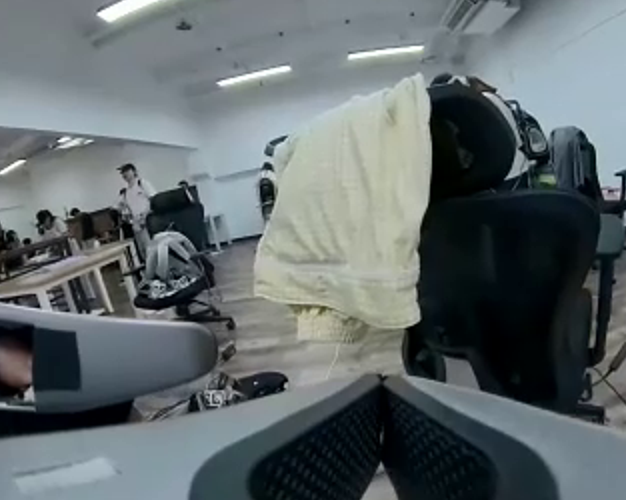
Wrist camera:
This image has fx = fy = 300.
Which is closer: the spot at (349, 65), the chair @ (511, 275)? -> The chair @ (511, 275).
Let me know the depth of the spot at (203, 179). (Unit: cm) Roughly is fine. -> 544 centimetres.
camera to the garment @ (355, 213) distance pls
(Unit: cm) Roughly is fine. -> 23 centimetres.
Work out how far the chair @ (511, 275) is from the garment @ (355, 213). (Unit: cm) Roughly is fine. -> 30 centimetres.
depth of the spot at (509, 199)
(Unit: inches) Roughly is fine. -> 11 inches.
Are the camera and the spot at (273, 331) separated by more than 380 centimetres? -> No.
